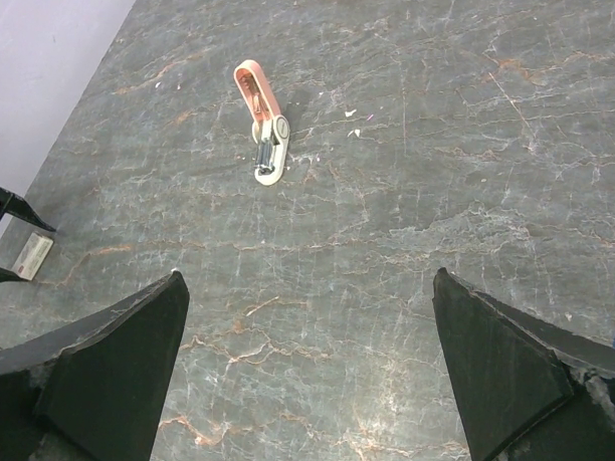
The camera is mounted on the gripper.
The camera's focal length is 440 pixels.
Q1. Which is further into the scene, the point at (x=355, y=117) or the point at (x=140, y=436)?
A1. the point at (x=355, y=117)

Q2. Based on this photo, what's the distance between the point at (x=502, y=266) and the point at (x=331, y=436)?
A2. ~162 mm

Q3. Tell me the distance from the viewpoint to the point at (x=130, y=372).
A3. ~103 mm

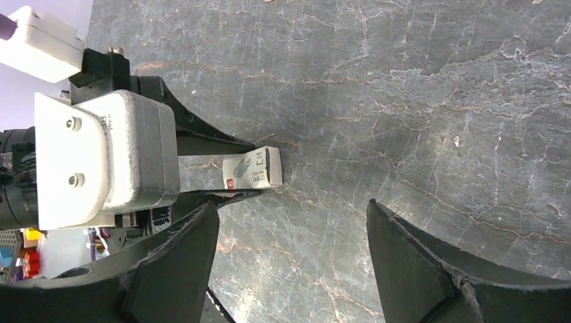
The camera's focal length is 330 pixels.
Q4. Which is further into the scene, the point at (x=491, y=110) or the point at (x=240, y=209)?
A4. the point at (x=240, y=209)

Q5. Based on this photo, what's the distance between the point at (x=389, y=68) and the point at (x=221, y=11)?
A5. ~196 mm

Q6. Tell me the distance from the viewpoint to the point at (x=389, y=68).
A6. ~208 mm

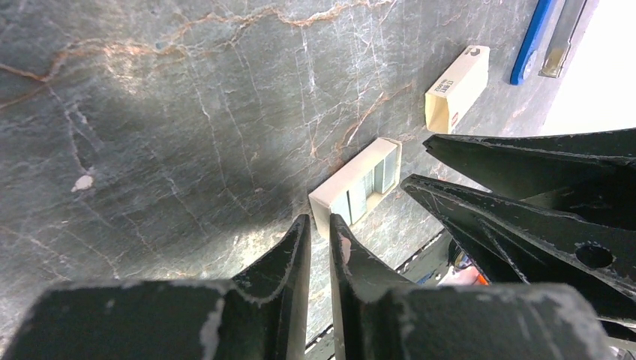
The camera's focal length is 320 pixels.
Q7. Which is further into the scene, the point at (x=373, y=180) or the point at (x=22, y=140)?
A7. the point at (x=373, y=180)

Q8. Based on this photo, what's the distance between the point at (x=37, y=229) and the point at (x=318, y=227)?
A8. ~113 mm

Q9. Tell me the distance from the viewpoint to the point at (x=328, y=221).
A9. ~157 mm

